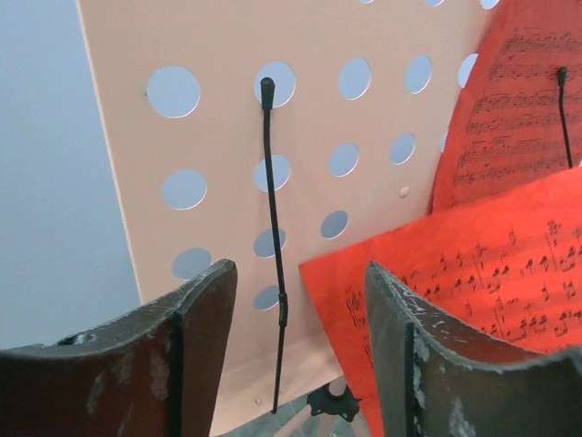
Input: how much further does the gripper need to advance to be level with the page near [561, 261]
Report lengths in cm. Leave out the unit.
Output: 4.4
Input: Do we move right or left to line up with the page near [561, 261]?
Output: right
